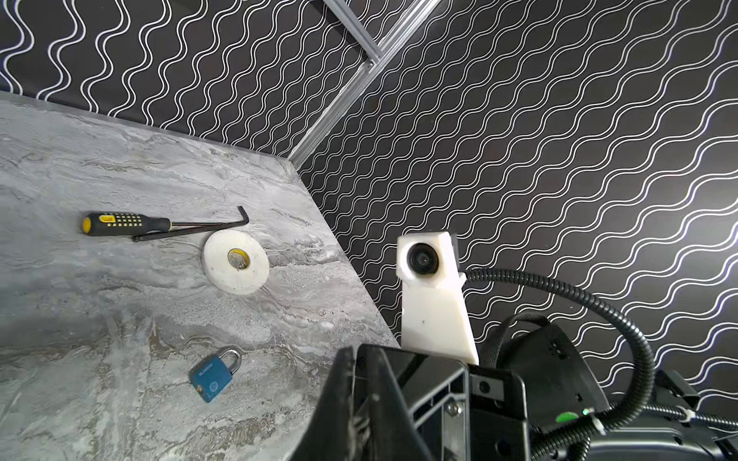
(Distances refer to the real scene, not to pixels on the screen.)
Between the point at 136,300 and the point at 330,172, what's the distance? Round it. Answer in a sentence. The point at 136,300 and the point at 330,172 are 23 inches apart.
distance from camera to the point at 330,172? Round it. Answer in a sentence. The image puts the point at 330,172 at a depth of 33 inches.
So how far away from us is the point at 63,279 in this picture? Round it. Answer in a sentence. Relative to the camera, the point at 63,279 sits at a depth of 11 inches.
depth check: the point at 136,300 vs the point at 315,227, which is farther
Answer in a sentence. Depth comparison of the point at 136,300 and the point at 315,227: the farther is the point at 315,227.
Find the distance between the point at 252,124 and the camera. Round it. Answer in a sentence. The point at 252,124 lies at roughly 27 inches from the camera.
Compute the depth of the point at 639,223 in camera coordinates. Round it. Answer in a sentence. The point at 639,223 sits 19 inches from the camera.
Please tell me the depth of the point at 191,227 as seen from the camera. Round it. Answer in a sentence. The range from the camera to the point at 191,227 is 17 inches.
